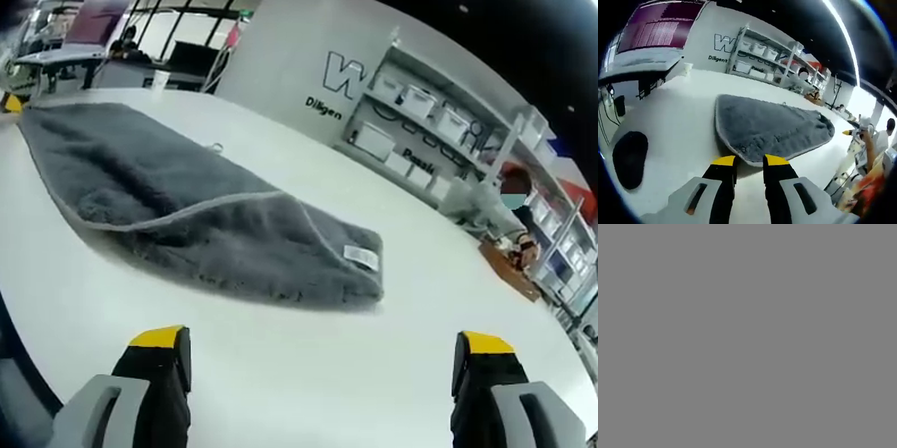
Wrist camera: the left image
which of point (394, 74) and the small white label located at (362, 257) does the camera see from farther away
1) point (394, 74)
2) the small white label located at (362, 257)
1) point (394, 74)
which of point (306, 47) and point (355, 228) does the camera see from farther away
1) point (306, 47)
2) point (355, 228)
1) point (306, 47)
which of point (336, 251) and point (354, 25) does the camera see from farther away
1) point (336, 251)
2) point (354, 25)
2) point (354, 25)
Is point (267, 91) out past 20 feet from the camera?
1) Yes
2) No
2) No
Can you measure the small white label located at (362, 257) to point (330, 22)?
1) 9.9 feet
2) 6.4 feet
1) 9.9 feet
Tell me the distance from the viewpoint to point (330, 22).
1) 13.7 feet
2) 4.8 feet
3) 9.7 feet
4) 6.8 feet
4) 6.8 feet
